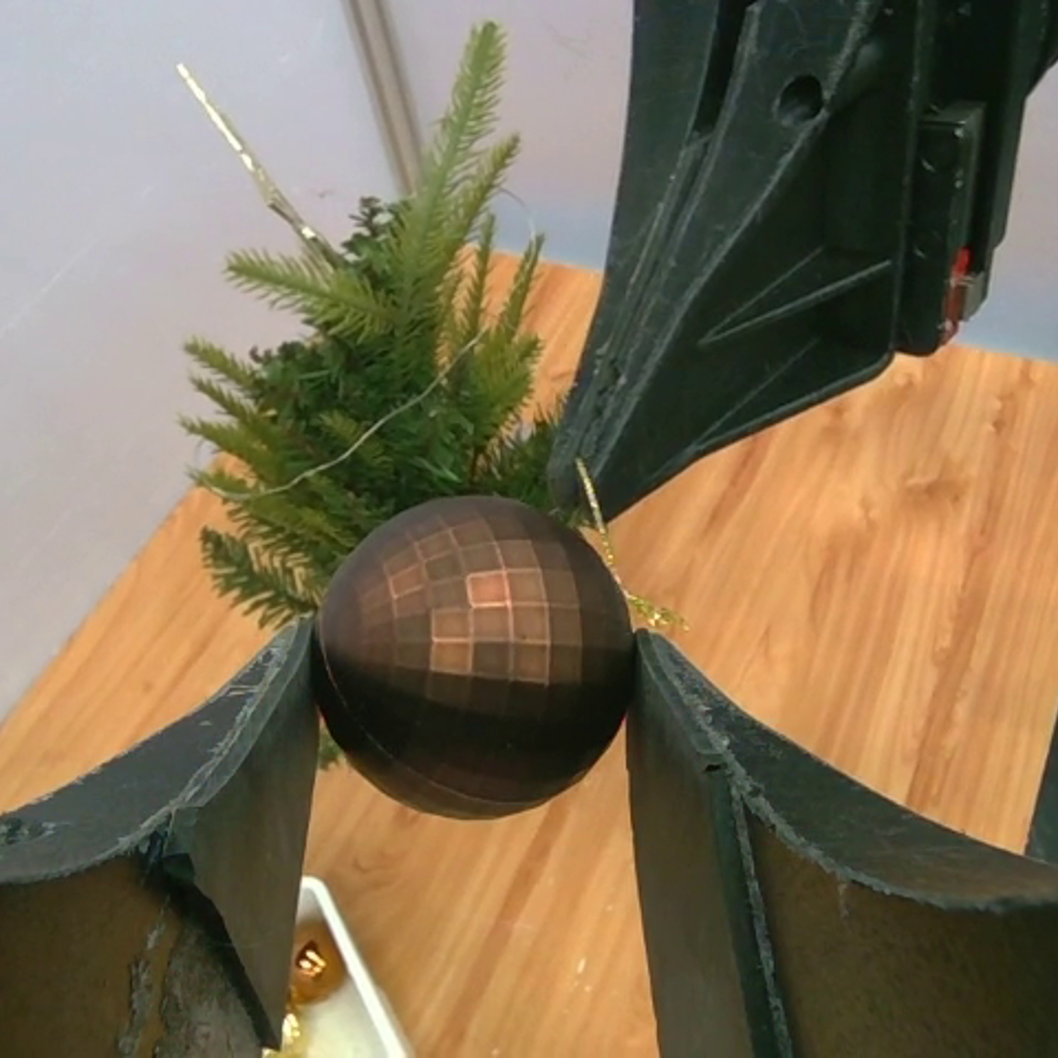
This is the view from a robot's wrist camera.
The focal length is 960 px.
<question>How wide is the brown faceted ball seen at [477, 640], so I know how far to open the claw? A rough figure will do.</question>
<answer>4 centimetres</answer>
